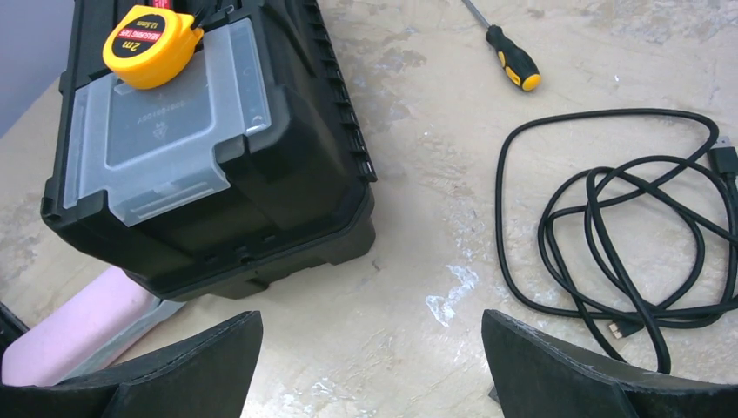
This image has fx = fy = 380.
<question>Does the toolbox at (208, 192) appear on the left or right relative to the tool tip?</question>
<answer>left</answer>
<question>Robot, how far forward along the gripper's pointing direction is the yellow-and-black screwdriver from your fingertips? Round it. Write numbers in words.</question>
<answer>thirty-three centimetres</answer>
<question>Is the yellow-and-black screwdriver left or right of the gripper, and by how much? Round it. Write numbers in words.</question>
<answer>seventeen centimetres right</answer>
